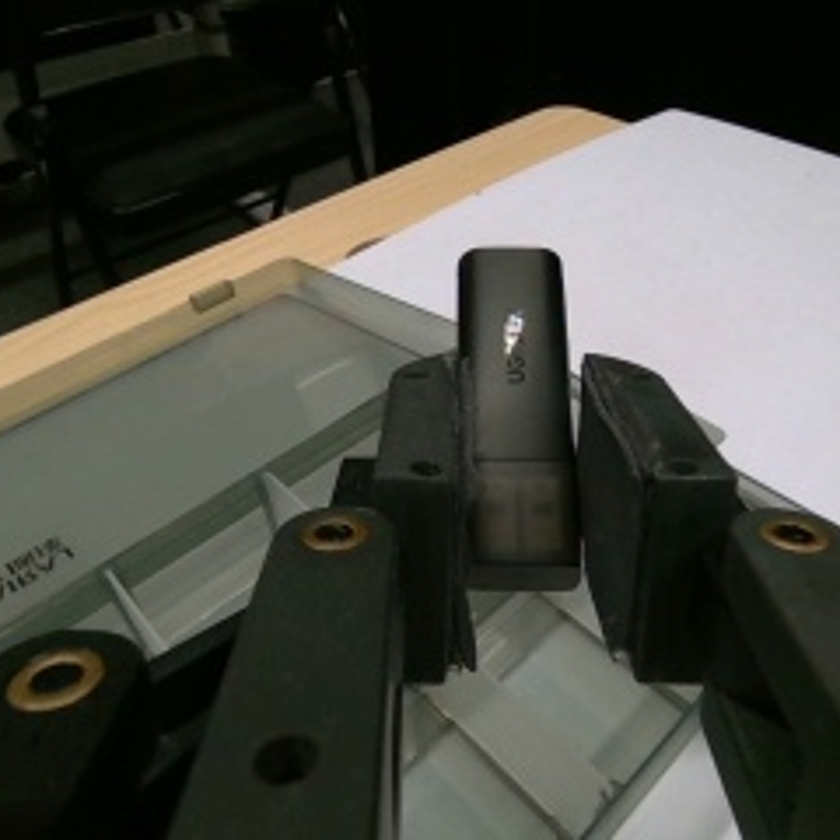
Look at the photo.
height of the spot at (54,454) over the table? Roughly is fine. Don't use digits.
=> zero centimetres
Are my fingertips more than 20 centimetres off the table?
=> no
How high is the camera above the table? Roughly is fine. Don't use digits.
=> twenty centimetres
